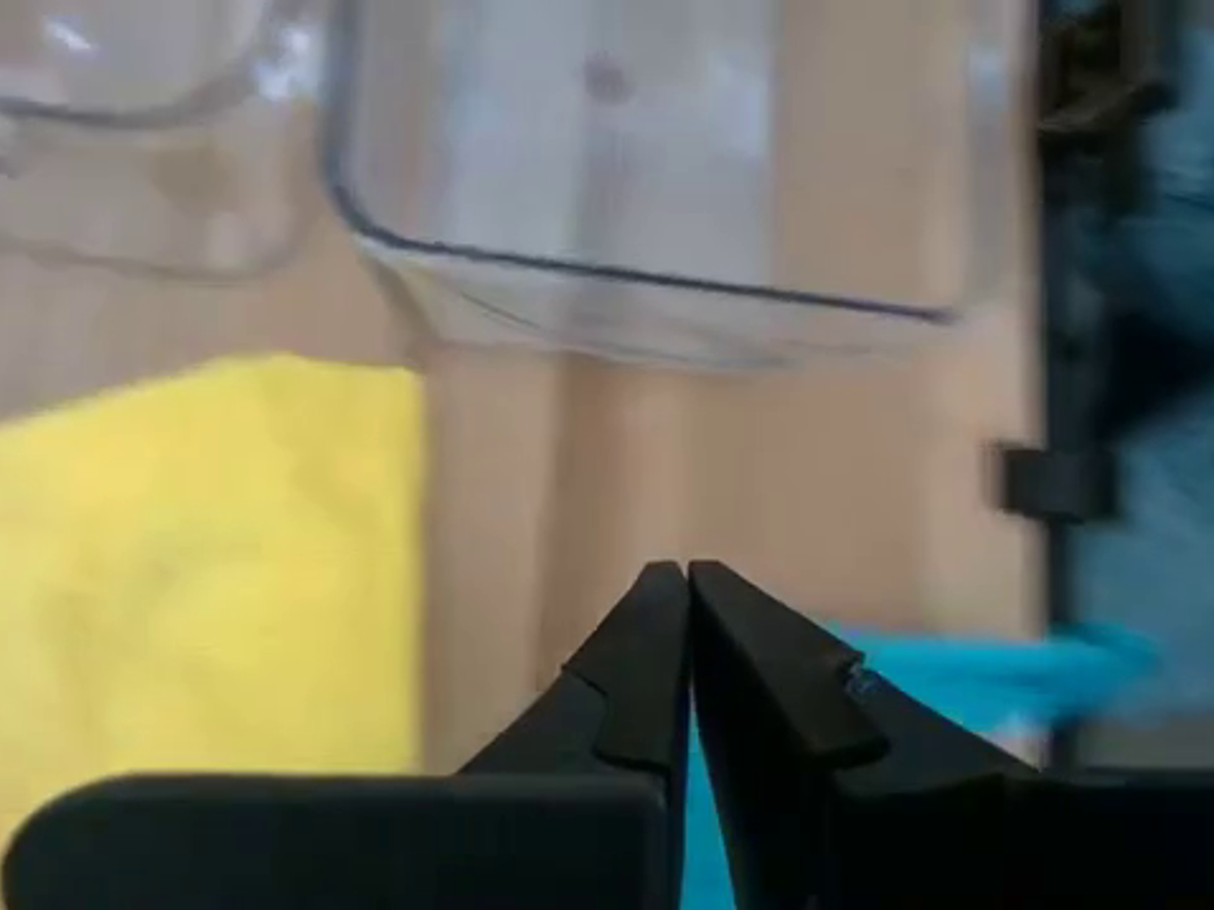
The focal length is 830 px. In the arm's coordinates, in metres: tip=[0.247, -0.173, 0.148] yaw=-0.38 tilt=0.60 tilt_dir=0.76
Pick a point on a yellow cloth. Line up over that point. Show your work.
Yellow cloth: pixel (102, 585)
Spot straight below the gripper: (494, 615)
Offset right in the picture ≈ -0.115 m
Offset up in the picture ≈ 0.008 m
Picture right, in the arm's axes = (cos(yaw), sin(yaw)) = (cos(-0.38), sin(-0.38)) = (0.929, -0.371)
Picture up, in the arm's axes = (-sin(yaw), cos(yaw)) = (0.371, 0.929)
Move = offset right × picture right + offset up × picture up = -0.115 × (0.929, -0.371) + 0.008 × (0.371, 0.929) = (-0.104, 0.050) m
Goal = tip + move = (0.247, -0.173) + (-0.104, 0.050) = (0.143, -0.123) m
Distance to move = √((-0.104)² + 0.050²) = 0.115 m
Lined up before the move (within 0.02 m)? 0.115 ≥ 0.02, so no
